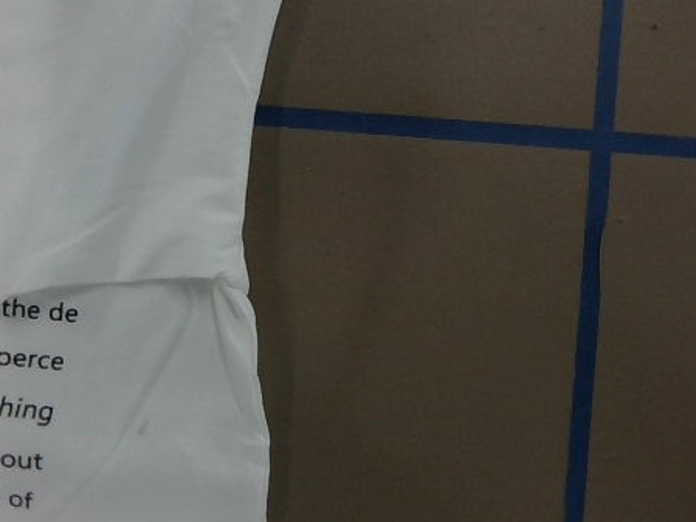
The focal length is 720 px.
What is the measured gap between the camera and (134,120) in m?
0.331

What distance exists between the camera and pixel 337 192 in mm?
338

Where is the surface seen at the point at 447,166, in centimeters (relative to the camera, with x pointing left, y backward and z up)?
(-4.7, -33.8, 4.5)

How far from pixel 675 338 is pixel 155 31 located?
284 millimetres

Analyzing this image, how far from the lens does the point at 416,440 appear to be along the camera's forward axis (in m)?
0.343

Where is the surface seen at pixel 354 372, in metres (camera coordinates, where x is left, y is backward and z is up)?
(-0.003, -0.342, -0.052)

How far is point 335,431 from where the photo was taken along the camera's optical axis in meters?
0.343

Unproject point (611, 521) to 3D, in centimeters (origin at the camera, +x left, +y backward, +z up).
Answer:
(-12.5, -34.4, -12.3)

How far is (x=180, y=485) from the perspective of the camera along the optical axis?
0.339 meters

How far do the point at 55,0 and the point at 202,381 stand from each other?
190 mm

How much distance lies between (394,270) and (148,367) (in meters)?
0.122

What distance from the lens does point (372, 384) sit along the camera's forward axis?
342 mm

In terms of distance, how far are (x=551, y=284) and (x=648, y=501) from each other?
0.113 meters

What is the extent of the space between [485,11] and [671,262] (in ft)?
0.491

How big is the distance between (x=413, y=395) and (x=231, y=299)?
0.096 meters

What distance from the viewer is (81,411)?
338 mm

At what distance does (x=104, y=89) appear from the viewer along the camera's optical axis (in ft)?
1.086

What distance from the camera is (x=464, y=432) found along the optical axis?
1.125ft
